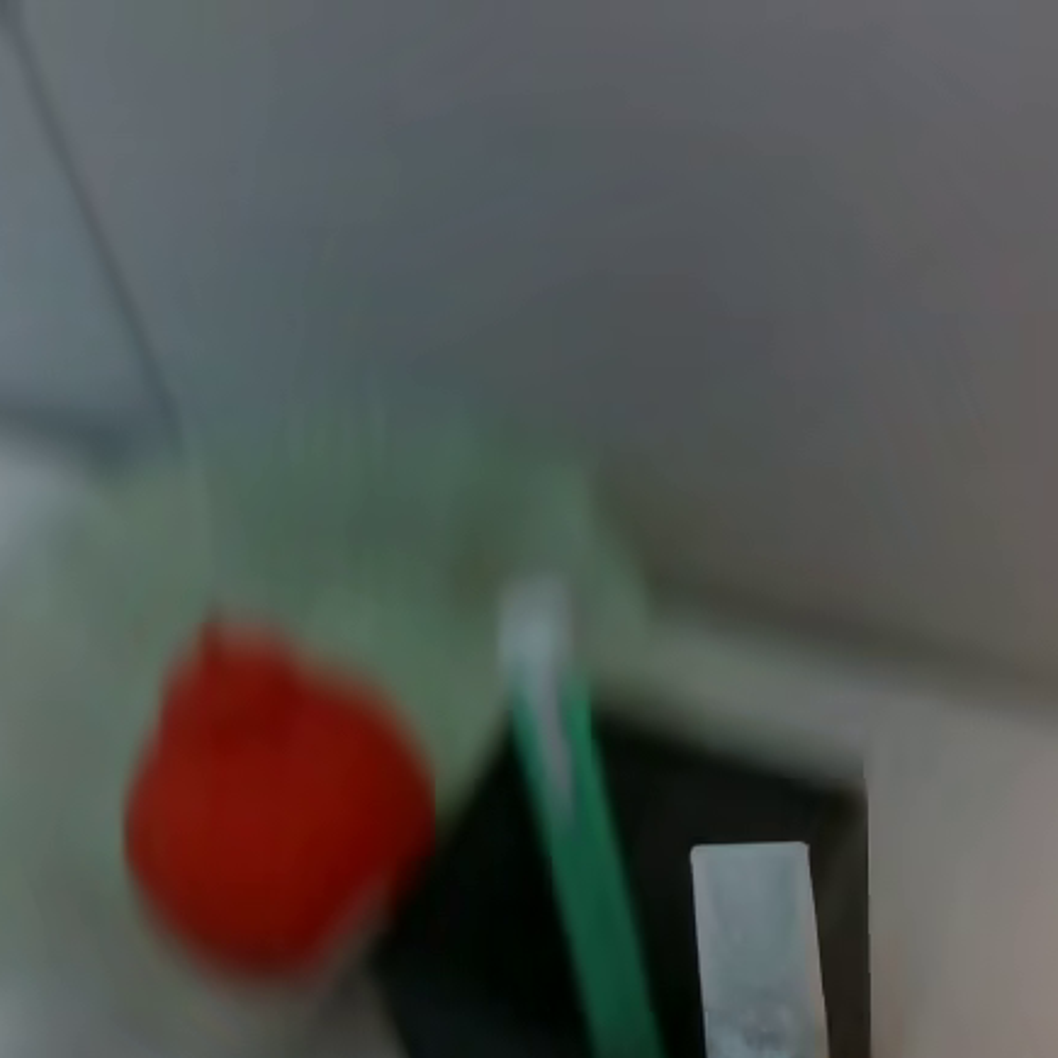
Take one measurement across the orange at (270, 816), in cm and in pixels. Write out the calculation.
Physical size ≈ 8.1 cm
Edges: (194, 957), (345, 679)
Apparent size = √((345 − 194)² + (957 − 679)²) = 316 px
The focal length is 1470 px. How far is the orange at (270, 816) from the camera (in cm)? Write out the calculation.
Distance = focal length × physical size ÷ apparent size = 1470 × 8.1 ÷ 316 = 37.7 cm
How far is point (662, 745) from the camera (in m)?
0.292
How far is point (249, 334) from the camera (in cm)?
51.6
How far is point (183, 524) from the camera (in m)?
0.487
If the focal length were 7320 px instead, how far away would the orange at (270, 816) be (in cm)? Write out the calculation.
Distance = focal length × physical size ÷ apparent size = 7320 × 8.1 ÷ 316 = 187.6 cm
